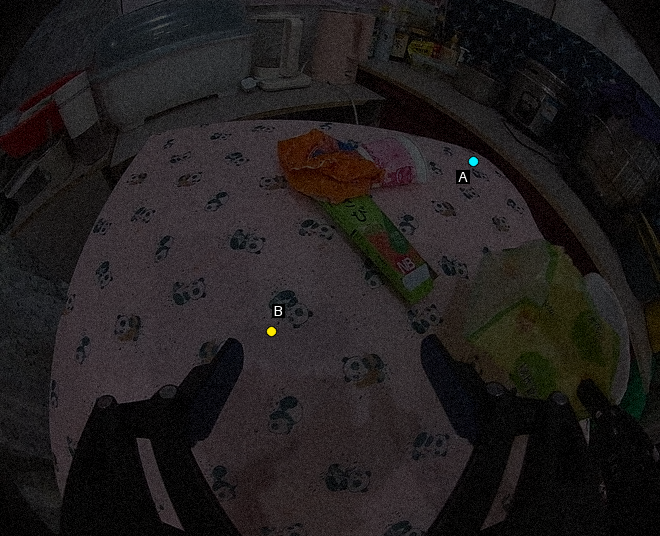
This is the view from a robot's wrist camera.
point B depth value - 20cm
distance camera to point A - 39cm
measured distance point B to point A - 45cm
